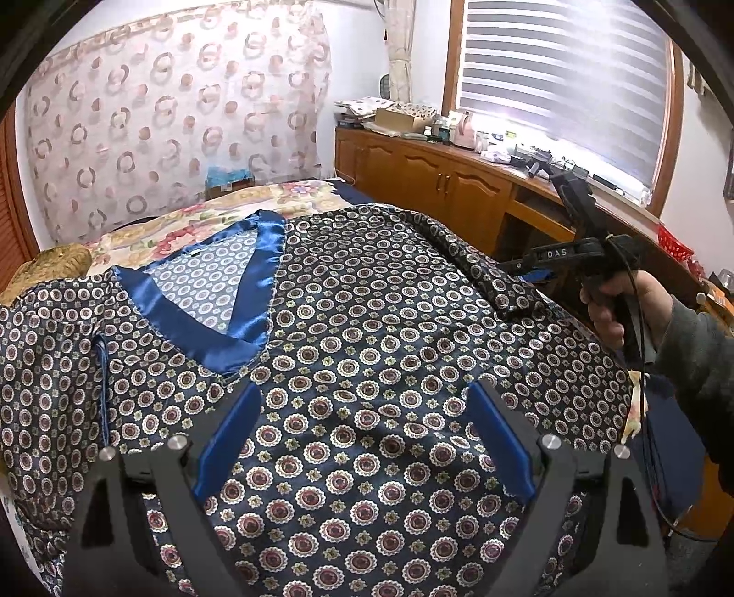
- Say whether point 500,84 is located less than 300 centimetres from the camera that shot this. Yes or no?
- yes
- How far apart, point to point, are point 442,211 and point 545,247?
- around 133 centimetres
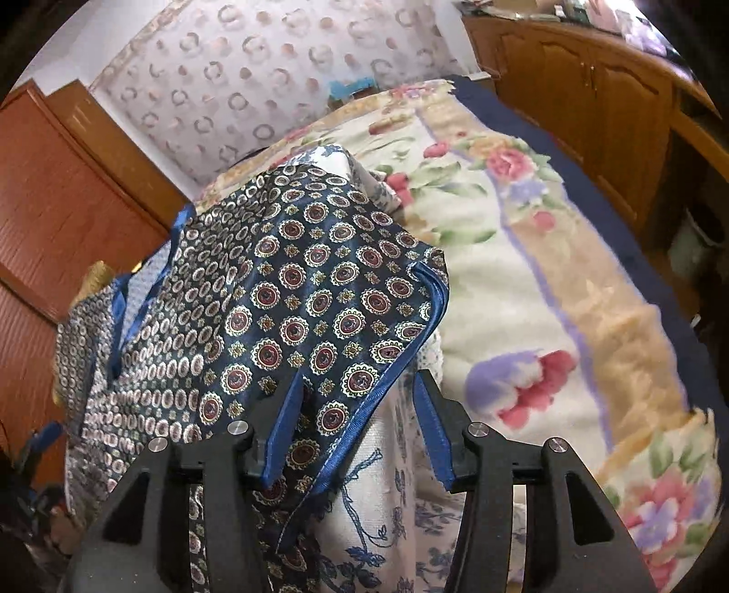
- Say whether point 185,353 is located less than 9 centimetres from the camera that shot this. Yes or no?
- no
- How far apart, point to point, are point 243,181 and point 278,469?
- around 132 centimetres
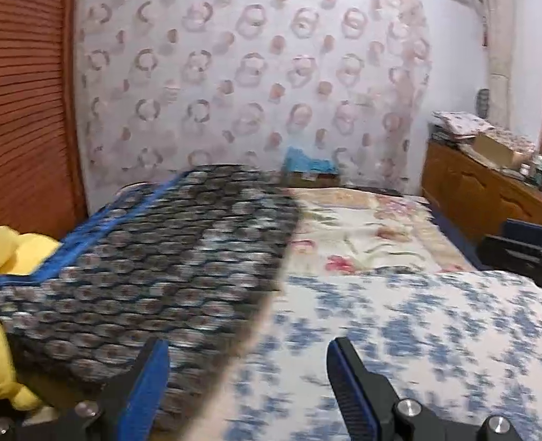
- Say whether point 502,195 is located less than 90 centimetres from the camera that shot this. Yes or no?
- no
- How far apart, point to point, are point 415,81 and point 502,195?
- around 98 centimetres
